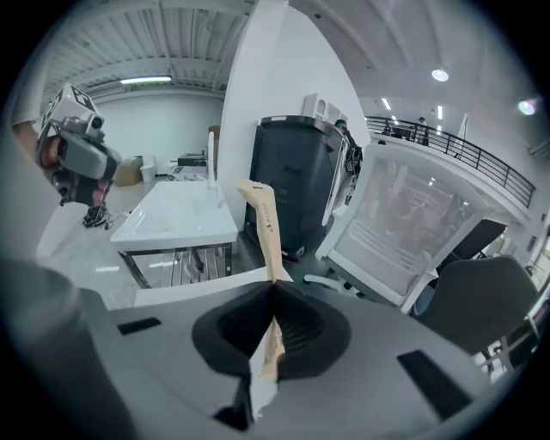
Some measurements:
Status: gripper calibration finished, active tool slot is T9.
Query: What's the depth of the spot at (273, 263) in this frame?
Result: 112 millimetres
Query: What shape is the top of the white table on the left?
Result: Rectangular
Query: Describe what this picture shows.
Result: A fisheye view of a bright indoor workspace, with a gripper in front near a light tan strip, a white table, a dark bin, chairs and a railed upper level.
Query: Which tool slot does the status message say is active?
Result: The active tool slot is T9.
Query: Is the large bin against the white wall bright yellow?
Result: No, the large bin is black or dark grey.
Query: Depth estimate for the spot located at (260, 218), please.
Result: 121 millimetres
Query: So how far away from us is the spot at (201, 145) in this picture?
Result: 3248 millimetres
